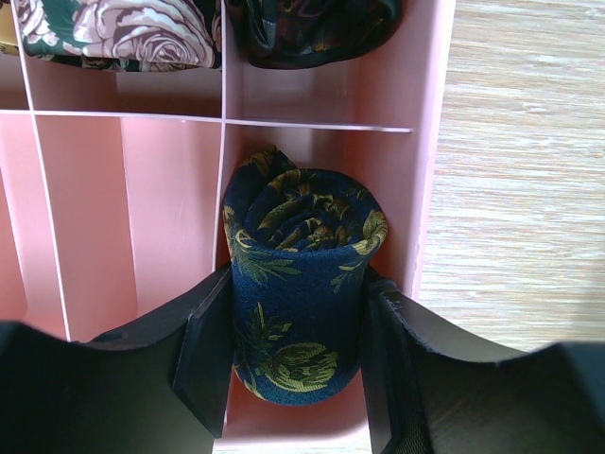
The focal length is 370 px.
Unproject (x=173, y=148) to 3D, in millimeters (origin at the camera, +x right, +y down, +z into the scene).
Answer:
(-65, -39, 183)

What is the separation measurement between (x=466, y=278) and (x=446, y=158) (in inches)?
2.83

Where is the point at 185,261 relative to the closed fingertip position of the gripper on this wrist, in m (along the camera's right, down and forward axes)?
(-0.061, 0.001, 0.051)

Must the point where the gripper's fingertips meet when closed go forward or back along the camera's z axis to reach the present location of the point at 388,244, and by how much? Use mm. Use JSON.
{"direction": "back", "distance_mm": 19}

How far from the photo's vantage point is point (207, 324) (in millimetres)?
89

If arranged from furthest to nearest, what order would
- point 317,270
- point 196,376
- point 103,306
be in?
point 103,306, point 317,270, point 196,376

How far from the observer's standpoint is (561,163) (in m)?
0.197

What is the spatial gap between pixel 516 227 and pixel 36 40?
0.224m

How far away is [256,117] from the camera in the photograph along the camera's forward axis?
0.182 m

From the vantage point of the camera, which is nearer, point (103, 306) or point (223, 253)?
point (223, 253)

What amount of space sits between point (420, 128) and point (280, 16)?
5.0 cm

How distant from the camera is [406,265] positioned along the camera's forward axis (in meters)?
0.119

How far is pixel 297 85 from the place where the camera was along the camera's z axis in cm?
17.8

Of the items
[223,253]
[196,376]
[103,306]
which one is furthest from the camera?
[103,306]

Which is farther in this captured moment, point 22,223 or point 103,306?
point 22,223

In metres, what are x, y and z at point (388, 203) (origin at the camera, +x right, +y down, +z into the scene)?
(0.030, -0.008, 0.131)

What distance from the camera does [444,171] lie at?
0.639 ft

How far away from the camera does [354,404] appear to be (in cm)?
14.2

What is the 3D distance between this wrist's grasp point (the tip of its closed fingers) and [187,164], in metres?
0.083

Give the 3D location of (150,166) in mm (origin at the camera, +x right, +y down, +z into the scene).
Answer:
(-77, -30, 185)

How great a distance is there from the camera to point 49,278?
199 mm

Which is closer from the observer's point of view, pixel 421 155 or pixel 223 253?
pixel 421 155

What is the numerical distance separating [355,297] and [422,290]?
0.115 metres

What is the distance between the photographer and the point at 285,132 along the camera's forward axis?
184 millimetres

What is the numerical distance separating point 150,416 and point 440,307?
190mm

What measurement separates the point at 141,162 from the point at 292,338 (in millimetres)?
126

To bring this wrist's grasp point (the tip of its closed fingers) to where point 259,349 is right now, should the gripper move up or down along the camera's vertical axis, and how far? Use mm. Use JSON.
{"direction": "down", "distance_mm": 20}
